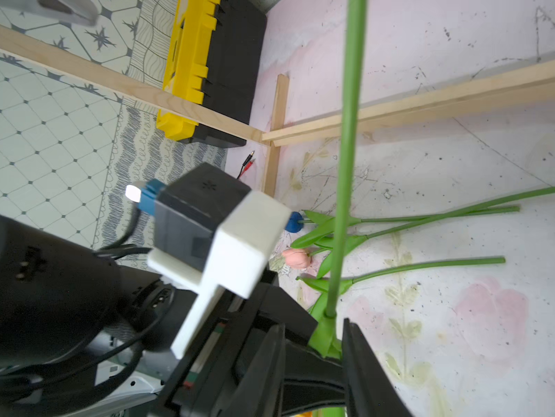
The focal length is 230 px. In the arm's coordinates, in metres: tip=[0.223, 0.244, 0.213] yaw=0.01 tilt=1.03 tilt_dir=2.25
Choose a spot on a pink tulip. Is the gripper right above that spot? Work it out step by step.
Pink tulip: at (296, 256)
Going straight down, the gripper lands at: (457, 302)
Error right in the picture ≈ -0.207 m
Error up in the picture ≈ 0.048 m
Picture right, in the arm's axes = (cos(yaw), sin(yaw)) = (cos(0.01), sin(0.01)) = (1.000, 0.010)
Picture up, in the arm's axes = (-sin(yaw), cos(yaw)) = (-0.010, 1.000)
Move = error right × picture right + error up × picture up = -0.207 × (1.000, 0.010) + 0.048 × (-0.010, 1.000) = (-0.207, 0.046) m
New position = tip + move = (0.223, 0.244) + (-0.207, 0.046) = (0.016, 0.290) m
Distance to move = √((-0.207)² + 0.046²) = 0.212 m
Lined up (within 0.02 m)? 0.212 ≥ 0.02, so no
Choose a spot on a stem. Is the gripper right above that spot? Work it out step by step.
Stem: at (550, 190)
Going straight down, the gripper lands at: (457, 302)
Error right in the picture ≈ 0.082 m
Error up in the picture ≈ 0.087 m
Picture right, in the arm's axes = (cos(yaw), sin(yaw)) = (cos(0.01), sin(0.01)) = (1.000, 0.010)
Picture up, in the arm's axes = (-sin(yaw), cos(yaw)) = (-0.010, 1.000)
Move = error right × picture right + error up × picture up = 0.082 × (1.000, 0.010) + 0.087 × (-0.010, 1.000) = (0.081, 0.088) m
New position = tip + move = (0.223, 0.244) + (0.081, 0.088) = (0.304, 0.332) m
Distance to move = √(0.081² + 0.088²) = 0.120 m
Lined up (within 0.02 m)? 0.120 ≥ 0.02, so no
